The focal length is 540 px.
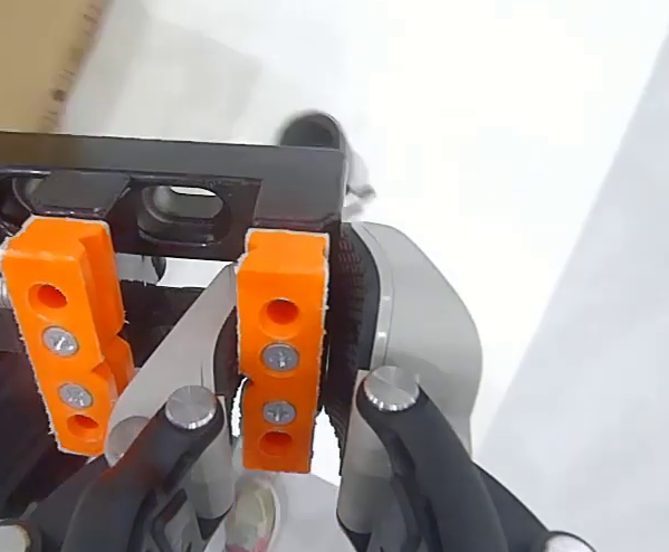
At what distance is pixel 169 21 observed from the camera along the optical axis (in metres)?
0.448

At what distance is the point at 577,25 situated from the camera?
41.9 centimetres

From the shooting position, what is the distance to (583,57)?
420 mm

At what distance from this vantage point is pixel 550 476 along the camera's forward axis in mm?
1042

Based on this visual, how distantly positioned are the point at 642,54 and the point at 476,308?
0.776 feet

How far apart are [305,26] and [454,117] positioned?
14.5cm

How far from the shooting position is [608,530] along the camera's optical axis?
1046 mm

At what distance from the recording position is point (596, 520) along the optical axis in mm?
1044

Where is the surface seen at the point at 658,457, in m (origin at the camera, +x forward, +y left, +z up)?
(1.044, -0.587, -0.336)

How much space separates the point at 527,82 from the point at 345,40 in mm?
148

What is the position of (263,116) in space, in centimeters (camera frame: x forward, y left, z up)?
(44.5, 6.0, 12.7)

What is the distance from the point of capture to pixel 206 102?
17.70 inches

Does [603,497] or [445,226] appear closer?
[445,226]

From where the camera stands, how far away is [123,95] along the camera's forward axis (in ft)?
1.497

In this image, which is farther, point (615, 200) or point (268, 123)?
point (615, 200)

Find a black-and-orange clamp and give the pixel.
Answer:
(120,192)

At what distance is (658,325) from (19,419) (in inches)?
42.73
